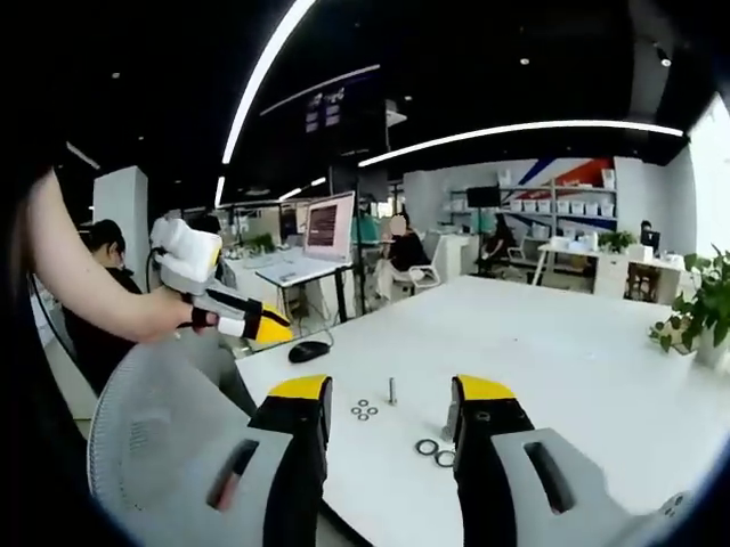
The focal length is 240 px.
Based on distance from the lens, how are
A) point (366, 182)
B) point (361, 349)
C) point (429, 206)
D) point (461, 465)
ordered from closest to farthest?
point (461, 465)
point (361, 349)
point (366, 182)
point (429, 206)

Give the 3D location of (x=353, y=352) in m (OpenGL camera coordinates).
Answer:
(-0.069, -0.205, -0.584)

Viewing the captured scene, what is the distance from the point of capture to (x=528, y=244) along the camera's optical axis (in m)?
4.192

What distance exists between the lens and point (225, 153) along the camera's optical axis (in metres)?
3.484

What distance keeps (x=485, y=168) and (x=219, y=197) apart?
6228 mm

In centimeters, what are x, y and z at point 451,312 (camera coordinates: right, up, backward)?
(24.6, -14.3, -80.7)

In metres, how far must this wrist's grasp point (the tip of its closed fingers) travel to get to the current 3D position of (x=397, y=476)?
0.240

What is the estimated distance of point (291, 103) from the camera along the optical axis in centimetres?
79.5

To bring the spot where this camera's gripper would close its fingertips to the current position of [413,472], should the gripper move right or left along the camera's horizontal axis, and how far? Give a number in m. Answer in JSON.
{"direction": "right", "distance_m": 0.033}

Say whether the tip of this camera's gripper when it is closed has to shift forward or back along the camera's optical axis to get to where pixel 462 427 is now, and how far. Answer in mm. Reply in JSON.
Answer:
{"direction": "back", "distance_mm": 58}

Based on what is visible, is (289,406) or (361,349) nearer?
(289,406)

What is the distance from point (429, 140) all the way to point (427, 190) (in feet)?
6.003

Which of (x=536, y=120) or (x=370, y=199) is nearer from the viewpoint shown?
(x=370, y=199)

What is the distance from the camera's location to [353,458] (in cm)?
26.6

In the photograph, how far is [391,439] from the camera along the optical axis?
0.304 metres

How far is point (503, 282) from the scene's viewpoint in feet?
3.706

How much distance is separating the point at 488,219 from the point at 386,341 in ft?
13.744

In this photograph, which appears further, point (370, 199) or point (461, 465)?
point (370, 199)

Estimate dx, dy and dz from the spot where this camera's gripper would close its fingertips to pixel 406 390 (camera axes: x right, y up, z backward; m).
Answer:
(0.039, -0.174, -0.297)

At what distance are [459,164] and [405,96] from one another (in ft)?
10.280

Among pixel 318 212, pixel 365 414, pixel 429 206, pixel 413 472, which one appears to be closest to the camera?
pixel 413 472

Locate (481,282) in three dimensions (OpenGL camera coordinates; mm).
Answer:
(524, -53, -1170)

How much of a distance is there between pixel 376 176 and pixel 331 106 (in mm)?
1746

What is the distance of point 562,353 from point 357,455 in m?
0.523

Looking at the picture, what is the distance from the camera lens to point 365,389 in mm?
436

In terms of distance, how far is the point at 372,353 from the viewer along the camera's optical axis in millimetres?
575

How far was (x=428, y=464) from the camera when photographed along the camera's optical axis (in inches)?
9.76
